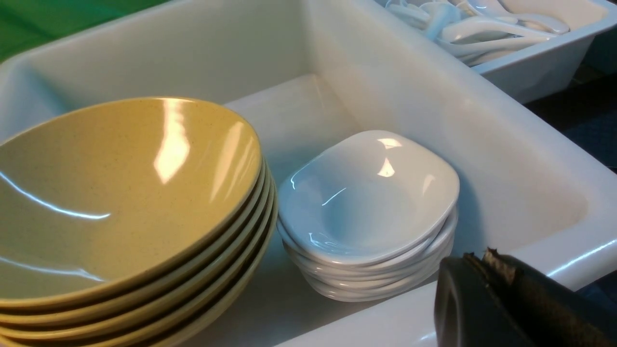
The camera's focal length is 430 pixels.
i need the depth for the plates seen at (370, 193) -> The depth is 35.1 cm.
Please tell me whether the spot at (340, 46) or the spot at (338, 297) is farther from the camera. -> The spot at (340, 46) lies farther out.
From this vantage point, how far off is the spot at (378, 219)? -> 33.2 cm.
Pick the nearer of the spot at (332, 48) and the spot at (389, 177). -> The spot at (389, 177) is nearer the lens.
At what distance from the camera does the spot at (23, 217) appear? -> The spot at (23, 217) sits about 30.7 cm away.
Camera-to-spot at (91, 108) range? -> That's 35.6 cm.
